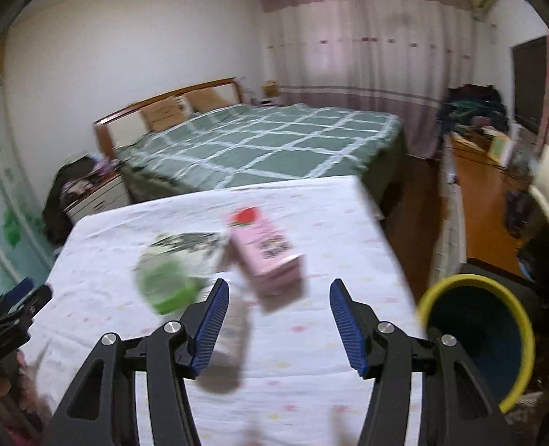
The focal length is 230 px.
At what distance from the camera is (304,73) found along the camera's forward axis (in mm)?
2578

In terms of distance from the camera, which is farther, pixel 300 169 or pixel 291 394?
pixel 300 169

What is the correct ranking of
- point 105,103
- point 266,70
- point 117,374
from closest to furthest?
point 117,374 < point 105,103 < point 266,70

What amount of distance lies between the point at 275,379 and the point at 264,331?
0.164 feet

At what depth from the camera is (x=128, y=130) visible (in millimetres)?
1735

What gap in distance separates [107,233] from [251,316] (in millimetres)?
346

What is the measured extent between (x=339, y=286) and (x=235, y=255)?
197 millimetres

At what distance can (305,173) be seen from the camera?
2.641 ft

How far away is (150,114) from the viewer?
1.808m

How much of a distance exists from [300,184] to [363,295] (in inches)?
8.41

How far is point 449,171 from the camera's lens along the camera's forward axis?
3.727ft

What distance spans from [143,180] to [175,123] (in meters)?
0.963

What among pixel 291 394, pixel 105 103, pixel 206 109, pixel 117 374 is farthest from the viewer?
pixel 206 109

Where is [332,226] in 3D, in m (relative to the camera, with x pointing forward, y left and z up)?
(0.295, -0.078, -0.004)

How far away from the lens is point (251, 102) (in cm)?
297.0

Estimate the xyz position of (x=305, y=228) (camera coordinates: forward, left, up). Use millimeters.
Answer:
(302, -42, -7)

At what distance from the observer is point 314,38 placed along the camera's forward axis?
2.188 m

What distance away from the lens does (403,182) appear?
1.929m

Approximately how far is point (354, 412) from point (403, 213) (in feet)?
5.720

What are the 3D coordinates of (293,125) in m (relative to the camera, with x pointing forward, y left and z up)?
(1.502, -0.134, 0.697)

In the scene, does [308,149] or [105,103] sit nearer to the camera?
[308,149]

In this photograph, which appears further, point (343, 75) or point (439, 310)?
point (343, 75)

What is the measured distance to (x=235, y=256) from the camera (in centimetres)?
28.1
